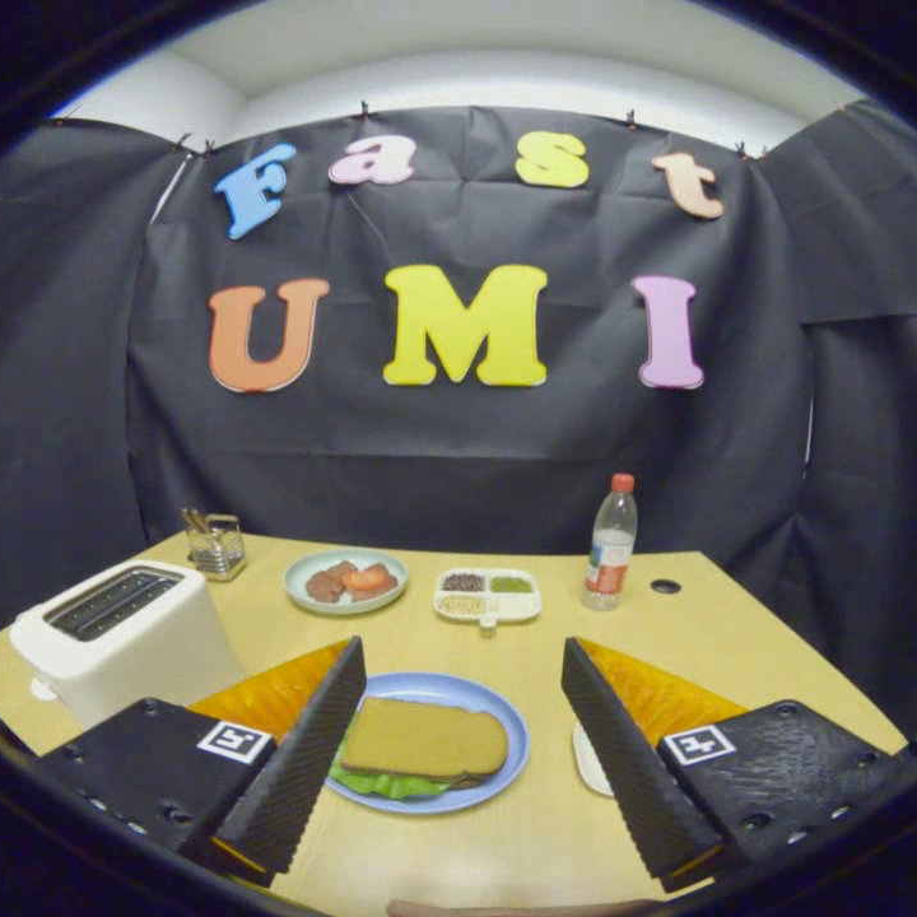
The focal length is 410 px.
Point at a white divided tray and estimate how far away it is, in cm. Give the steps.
Pixel: (484, 606)
Opposite edges: (434, 599), (540, 599)
Size in pixels = 540 - 434 = 106 px
Physical size ~ 16.0 cm
Depth = focal length * physical size / size in pixels = 410 * 16.0 / 106 = 61.9 cm
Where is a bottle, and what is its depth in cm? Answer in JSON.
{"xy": [619, 513], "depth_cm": 55.1}
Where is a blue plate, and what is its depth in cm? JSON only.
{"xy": [404, 685], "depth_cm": 35.8}
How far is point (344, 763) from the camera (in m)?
0.21
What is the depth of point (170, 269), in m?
0.72
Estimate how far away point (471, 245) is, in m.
0.80
